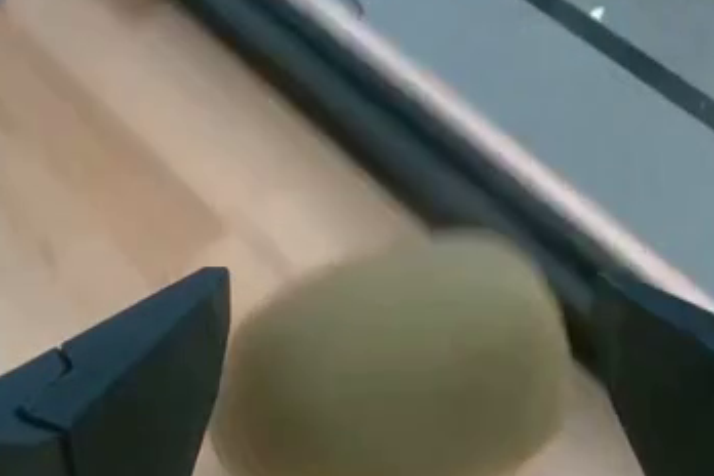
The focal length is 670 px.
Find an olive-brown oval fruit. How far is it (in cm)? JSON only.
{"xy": [397, 380], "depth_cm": 11.1}
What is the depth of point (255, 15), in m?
0.19
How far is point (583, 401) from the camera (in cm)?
15.8
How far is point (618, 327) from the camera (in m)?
0.10
